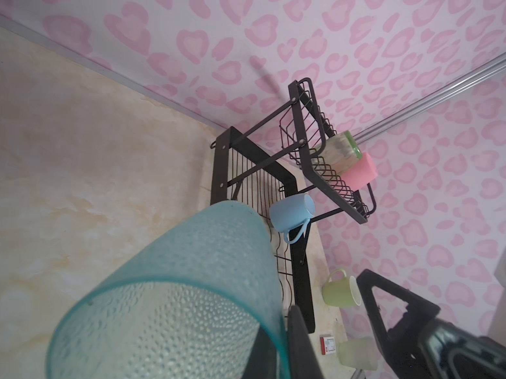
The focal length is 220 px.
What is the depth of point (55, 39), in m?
0.346
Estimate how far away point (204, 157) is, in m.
0.500
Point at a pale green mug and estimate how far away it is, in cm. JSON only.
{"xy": [341, 292], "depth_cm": 67.5}
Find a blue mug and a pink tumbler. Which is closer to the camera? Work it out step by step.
Blue mug: pixel (292, 212), depth ~ 55.4 cm
Pink tumbler: pixel (361, 174), depth ~ 48.4 cm
Comparison: 48.4 < 55.4
Closer: pink tumbler
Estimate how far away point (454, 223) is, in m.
0.686
